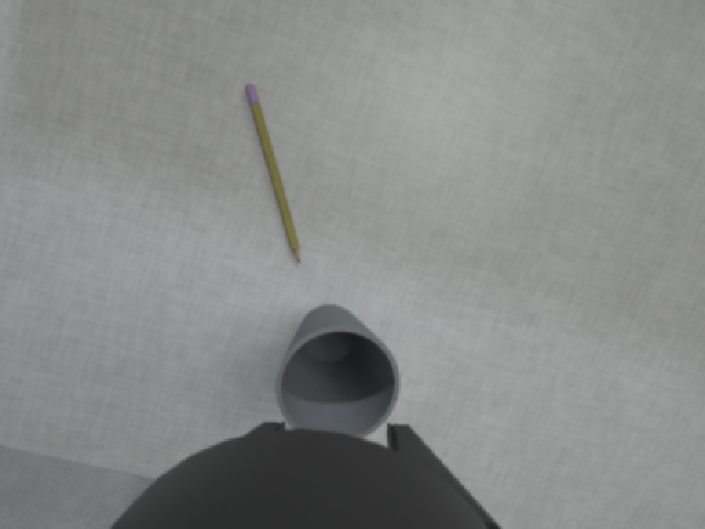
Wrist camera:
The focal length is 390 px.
In this picture, how far from the camera is the pencil at pixel (273,168)?
A. 72.7 centimeters B. 28.2 centimeters C. 45.3 centimeters
B
What is the distance between the camera and the spot at pixel (395,101)?
A. 16.1 centimeters B. 29.3 centimeters
B
Estimate the camera's range to the cup at pixel (336,375).
A. 63.6 centimeters B. 13.2 centimeters C. 139.4 centimeters D. 29.0 centimeters
D
Which sits closer to the camera, the spot at pixel (152,168) or the spot at pixel (519,484), in this frame?
A. the spot at pixel (519,484) B. the spot at pixel (152,168)
B
